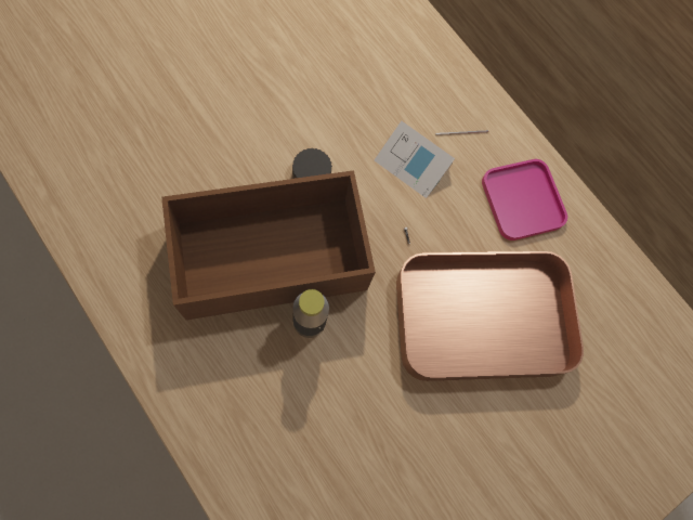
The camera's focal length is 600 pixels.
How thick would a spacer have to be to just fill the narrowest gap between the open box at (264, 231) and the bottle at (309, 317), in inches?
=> 0.3
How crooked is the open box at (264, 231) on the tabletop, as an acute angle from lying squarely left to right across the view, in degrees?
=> 11
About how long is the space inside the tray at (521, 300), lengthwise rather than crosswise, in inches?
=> 9.3
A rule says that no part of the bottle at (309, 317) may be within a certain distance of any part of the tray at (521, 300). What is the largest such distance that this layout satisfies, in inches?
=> 4.0
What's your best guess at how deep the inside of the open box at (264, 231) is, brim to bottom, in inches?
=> 3.3
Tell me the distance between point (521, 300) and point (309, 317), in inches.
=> 12.7
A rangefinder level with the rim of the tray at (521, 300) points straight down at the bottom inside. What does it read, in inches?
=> 1.5
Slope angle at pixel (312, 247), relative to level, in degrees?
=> 0
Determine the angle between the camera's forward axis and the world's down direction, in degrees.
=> 18
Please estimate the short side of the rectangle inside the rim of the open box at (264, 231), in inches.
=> 5.1
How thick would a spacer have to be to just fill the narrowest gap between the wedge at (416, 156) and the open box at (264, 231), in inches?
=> 2.9
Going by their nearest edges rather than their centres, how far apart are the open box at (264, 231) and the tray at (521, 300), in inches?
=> 1.6
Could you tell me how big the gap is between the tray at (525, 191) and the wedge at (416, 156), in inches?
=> 2.1
